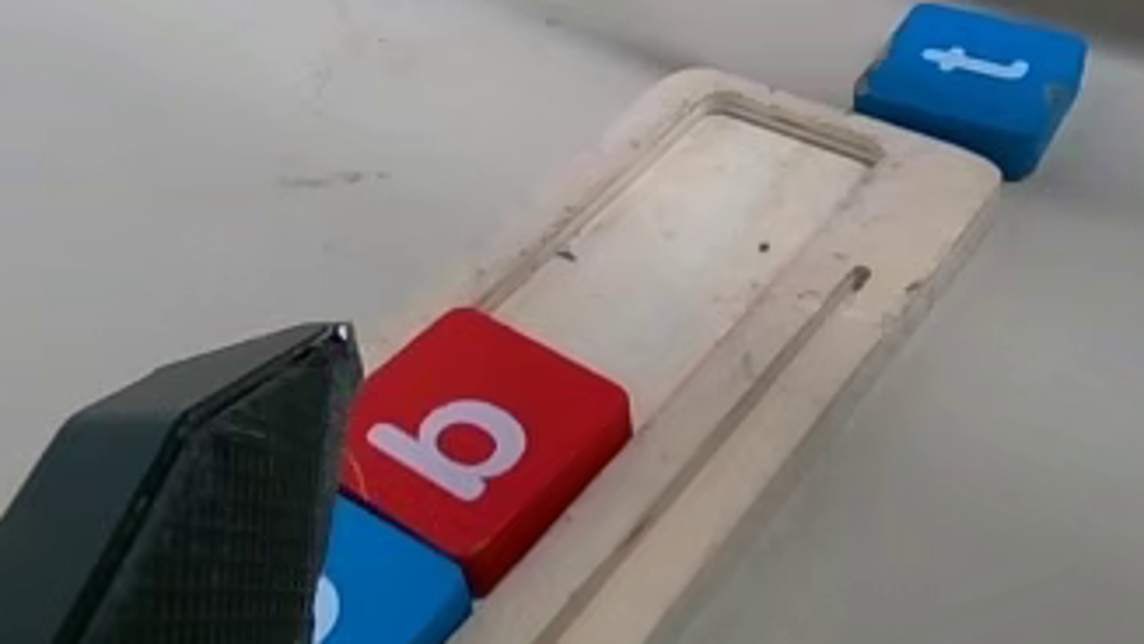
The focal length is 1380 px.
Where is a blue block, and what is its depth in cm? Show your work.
Location: (981, 82)
Opposite edges: (893, 39), (1065, 117)
Size in the image = √((1065 − 893)² + (117 − 39)²) = 189 px
Physical size ≈ 3.2 cm
Distance from the camera = focal length × physical size ÷ size in the image = 1380 × 3.2 ÷ 189 = 23.4 cm
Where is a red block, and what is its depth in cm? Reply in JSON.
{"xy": [477, 432], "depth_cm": 16.8}
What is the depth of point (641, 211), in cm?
21.2
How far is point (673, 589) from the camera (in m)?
0.161
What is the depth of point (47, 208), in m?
0.223
